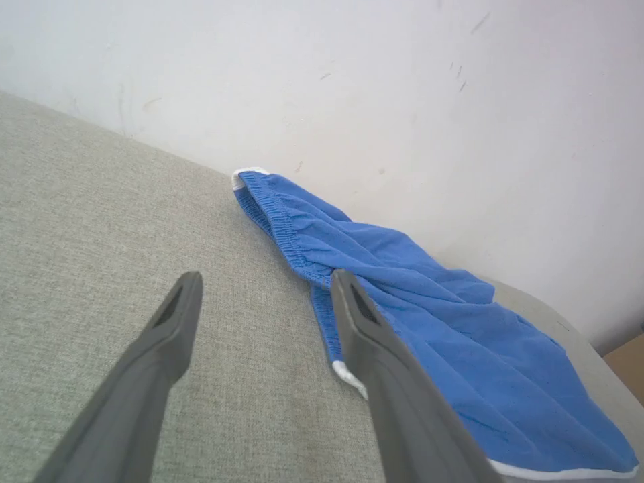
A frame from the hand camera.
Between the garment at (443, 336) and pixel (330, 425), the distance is 10.9cm.
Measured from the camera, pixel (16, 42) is 34.6cm away.
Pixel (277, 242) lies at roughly 24.3cm from the camera.
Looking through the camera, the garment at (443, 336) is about 24.6cm away.
